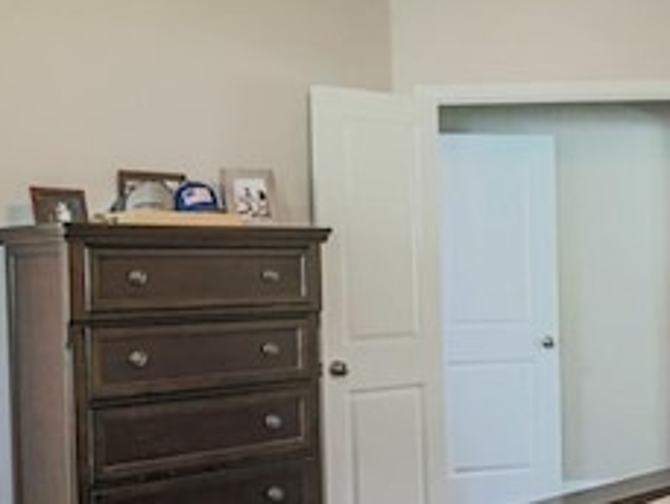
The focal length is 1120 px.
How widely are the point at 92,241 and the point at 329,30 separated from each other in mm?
1545

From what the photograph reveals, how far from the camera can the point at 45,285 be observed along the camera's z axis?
11.1 feet

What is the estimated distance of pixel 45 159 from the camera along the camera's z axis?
3724 millimetres

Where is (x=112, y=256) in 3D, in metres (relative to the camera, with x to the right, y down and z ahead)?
(-0.61, 0.02, 3.34)

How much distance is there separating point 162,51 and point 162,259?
0.88 meters

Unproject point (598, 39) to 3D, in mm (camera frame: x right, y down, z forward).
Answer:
(1067, -862, 4467)

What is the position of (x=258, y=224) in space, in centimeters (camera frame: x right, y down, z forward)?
(-23, -9, 369)

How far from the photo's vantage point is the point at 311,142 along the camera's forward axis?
434 centimetres

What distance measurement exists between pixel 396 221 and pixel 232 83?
0.84 m

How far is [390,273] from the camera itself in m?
4.47

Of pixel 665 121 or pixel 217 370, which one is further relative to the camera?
pixel 665 121

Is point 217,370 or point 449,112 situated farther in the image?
point 449,112

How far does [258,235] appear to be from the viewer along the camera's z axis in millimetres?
3659

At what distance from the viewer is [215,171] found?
4104 millimetres

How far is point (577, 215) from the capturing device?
586 centimetres

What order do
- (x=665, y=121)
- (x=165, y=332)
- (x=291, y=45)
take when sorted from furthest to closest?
(x=665, y=121), (x=291, y=45), (x=165, y=332)

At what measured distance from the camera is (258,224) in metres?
3.69

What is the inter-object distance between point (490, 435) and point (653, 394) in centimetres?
90

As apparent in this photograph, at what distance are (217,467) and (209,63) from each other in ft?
4.71

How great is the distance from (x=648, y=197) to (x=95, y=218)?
3.16 m

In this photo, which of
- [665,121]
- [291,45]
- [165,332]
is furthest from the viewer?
[665,121]

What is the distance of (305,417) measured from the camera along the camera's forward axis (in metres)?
3.77

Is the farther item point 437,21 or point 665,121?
point 665,121
